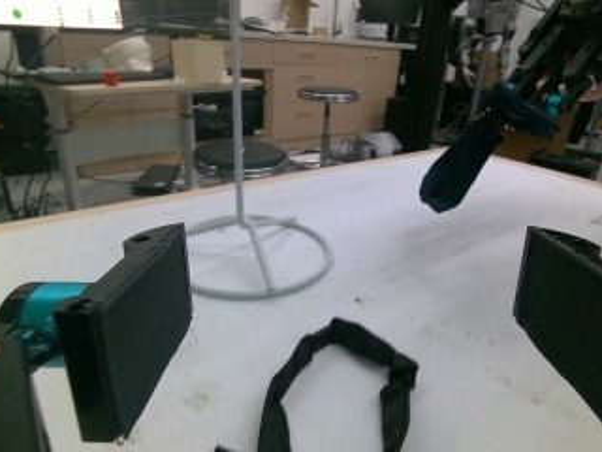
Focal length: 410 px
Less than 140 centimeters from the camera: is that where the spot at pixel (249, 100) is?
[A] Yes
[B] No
B
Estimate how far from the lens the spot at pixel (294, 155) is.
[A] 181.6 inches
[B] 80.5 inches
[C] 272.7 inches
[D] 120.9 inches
D
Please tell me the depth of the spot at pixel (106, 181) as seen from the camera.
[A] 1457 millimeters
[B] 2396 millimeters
B
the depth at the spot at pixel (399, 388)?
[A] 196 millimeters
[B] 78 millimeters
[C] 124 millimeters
A
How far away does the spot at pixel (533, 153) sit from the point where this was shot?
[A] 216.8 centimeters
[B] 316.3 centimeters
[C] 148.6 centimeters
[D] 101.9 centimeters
A
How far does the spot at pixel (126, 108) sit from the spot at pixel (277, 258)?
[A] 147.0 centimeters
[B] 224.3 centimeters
B
